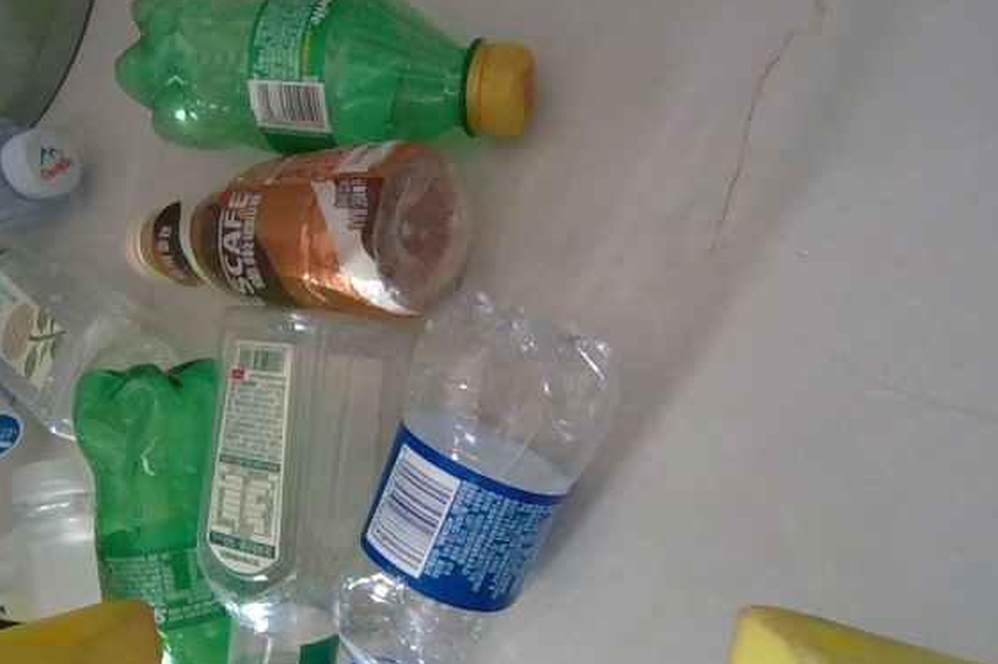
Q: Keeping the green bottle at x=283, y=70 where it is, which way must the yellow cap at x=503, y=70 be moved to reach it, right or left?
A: Left.
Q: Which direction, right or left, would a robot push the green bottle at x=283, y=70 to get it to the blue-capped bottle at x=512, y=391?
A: Right.
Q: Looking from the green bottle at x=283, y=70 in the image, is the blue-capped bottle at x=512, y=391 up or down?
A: Down.
